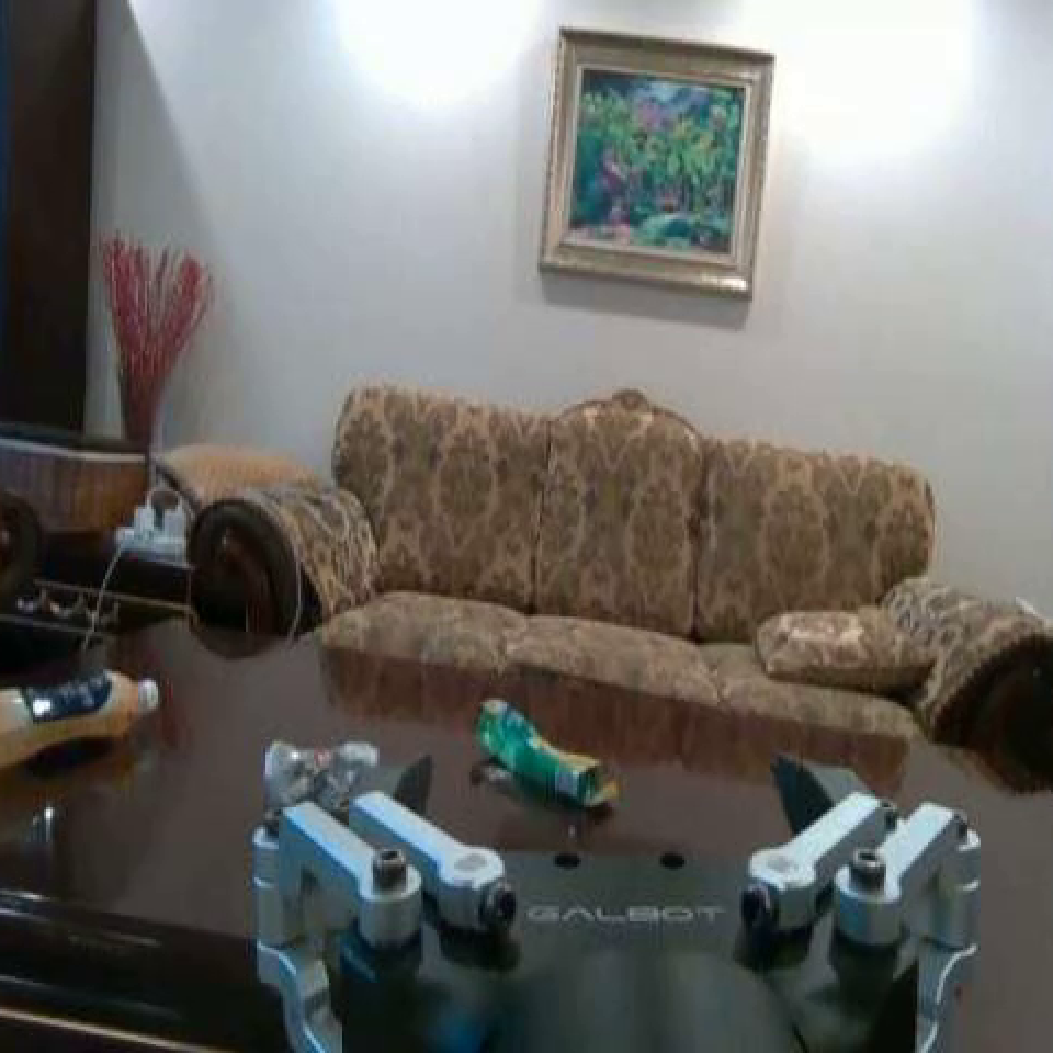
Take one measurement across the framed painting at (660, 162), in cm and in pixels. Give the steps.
Physical span ≈ 77.8 cm
Opposite edges: (552, 151), (762, 174)
Apparent span = √((762 − 552)² + (174 − 151)²) = 211 px
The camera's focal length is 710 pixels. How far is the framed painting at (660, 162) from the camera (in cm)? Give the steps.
Distance = focal length × physical span ÷ apparent span = 710 × 77.8 ÷ 211 = 261.8 cm
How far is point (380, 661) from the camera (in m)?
1.410
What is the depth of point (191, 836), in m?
0.737
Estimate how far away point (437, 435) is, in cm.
247.2
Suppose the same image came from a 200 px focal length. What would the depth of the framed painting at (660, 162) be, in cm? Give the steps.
Distance = focal length × physical span ÷ apparent span = 200 × 77.8 ÷ 211 = 73.7 cm
